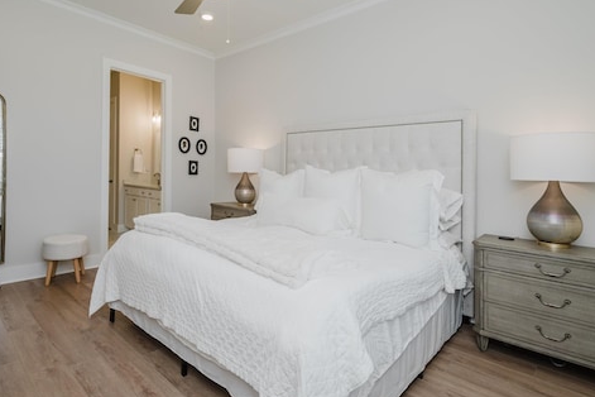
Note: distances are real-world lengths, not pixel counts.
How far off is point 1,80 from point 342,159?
332 cm

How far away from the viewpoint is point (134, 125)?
227 inches

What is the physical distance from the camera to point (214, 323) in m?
1.60

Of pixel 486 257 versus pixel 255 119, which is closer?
pixel 486 257

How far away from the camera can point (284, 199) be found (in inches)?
120

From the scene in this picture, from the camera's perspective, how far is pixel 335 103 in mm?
3575

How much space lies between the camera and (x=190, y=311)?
1731mm

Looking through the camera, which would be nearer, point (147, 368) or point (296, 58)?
point (147, 368)

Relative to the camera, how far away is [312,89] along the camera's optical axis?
12.3ft

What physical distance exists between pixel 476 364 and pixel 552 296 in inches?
23.5

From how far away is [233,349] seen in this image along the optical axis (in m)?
1.51

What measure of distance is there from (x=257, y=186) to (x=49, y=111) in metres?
2.44

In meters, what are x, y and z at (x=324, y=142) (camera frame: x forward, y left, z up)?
(3.57, -0.25, 0.59)

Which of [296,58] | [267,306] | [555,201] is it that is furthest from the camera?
[296,58]

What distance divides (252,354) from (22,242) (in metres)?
3.00

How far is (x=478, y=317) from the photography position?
2.47 m

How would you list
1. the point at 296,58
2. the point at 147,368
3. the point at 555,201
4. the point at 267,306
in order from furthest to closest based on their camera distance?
1. the point at 296,58
2. the point at 555,201
3. the point at 147,368
4. the point at 267,306

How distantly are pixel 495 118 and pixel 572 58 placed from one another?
0.55 metres

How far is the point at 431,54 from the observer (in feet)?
9.79

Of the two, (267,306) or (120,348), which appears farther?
(120,348)

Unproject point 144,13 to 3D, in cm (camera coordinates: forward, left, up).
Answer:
(336, 165, 199)

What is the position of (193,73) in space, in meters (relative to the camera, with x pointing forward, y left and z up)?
(4.49, 1.45, 1.73)

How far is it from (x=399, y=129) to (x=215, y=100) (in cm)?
282
